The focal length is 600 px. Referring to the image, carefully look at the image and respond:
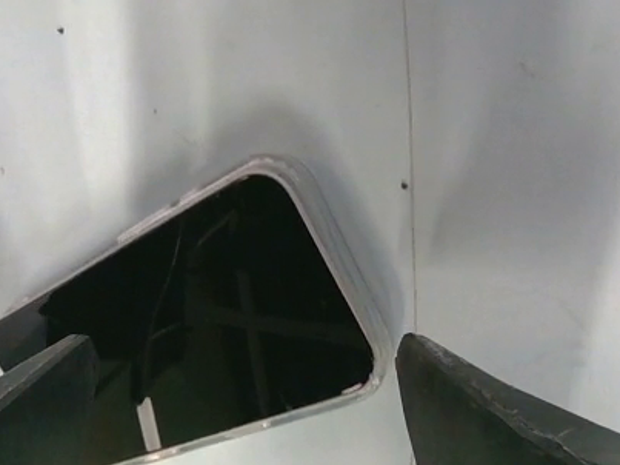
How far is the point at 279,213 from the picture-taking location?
17.5cm

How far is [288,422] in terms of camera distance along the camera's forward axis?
0.627 ft

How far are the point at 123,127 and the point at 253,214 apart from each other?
0.190 ft

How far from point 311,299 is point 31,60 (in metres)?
0.130

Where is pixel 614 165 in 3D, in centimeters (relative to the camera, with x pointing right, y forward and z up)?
(7.2, 15.2, 1.6)

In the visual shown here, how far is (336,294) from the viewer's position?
175 millimetres

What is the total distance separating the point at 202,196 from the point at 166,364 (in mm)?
60

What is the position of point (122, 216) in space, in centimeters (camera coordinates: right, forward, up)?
(-6.7, 21.0, 0.6)

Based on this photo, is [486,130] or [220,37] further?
[220,37]

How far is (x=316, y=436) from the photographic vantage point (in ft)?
0.661

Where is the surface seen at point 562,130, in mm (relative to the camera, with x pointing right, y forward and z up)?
(60, 154, 25)

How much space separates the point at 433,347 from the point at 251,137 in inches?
3.35

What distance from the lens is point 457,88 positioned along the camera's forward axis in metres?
0.160

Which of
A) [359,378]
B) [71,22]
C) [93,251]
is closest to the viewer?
[359,378]

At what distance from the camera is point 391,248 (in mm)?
175

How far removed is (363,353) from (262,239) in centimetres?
4.4

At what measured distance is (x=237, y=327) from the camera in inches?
7.43

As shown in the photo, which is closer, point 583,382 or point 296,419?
point 583,382

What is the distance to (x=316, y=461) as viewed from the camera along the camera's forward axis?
0.669ft

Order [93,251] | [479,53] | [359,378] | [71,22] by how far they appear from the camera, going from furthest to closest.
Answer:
[93,251], [71,22], [359,378], [479,53]

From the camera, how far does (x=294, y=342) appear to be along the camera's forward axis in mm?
183

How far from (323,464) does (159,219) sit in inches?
3.93

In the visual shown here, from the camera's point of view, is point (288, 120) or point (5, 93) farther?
point (5, 93)
